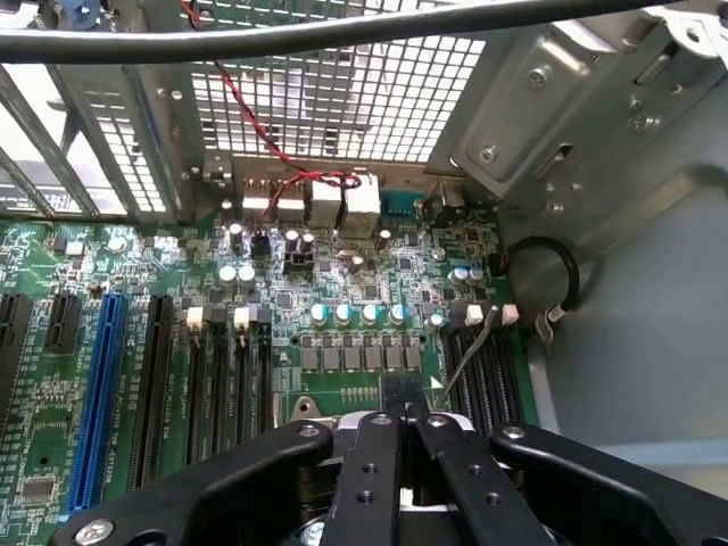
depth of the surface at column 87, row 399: 18.5 centimetres
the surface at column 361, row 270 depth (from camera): 24.5 centimetres
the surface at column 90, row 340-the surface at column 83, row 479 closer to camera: the surface at column 83, row 479
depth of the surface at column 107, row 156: 18.2 centimetres
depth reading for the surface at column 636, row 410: 17.7 centimetres
